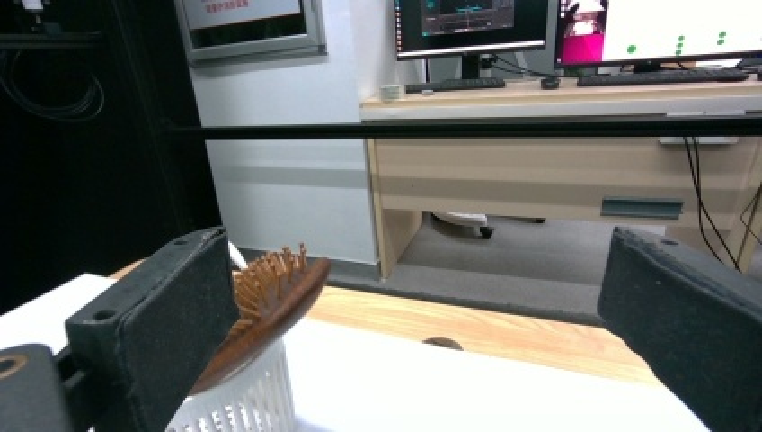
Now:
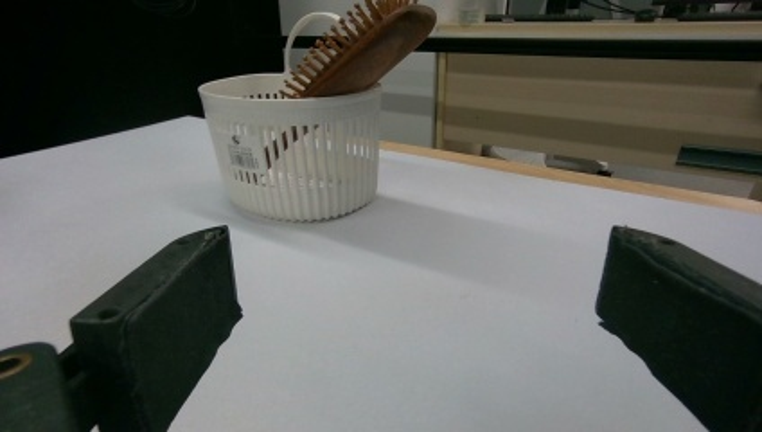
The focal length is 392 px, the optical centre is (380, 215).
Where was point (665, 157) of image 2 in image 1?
[591, 209]
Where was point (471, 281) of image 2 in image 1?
out of view
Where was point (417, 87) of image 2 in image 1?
[349, 162]
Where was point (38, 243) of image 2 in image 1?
out of view
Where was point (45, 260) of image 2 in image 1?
out of view
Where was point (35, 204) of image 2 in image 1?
out of view
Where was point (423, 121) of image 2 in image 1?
[359, 195]
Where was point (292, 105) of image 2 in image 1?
hidden
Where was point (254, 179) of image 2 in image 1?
out of view
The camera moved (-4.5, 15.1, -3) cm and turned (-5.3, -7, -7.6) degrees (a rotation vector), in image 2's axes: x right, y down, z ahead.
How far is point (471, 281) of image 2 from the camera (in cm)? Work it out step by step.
In image 1: out of view, so can't triangulate
Depth ≈ 24.8 cm
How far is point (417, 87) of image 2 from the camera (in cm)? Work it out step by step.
In image 1: (349, 162)
Lens distortion: small
With the camera's turn undone = (349, 162) rotated by (5.3, 7, 7.6) degrees = (407, 124)
Shift in y = 124 - 87 = 37 px
Pixels from centre = 124 - 215 = -91 px
Depth = (focal length × move down - pixels from centre × move ahead) / shift = (392 × 15.1 - (-91) × (-3)) / 37 = (5919.2 - 273) / 37 = 5646.2 / 37 = 152.6 cm
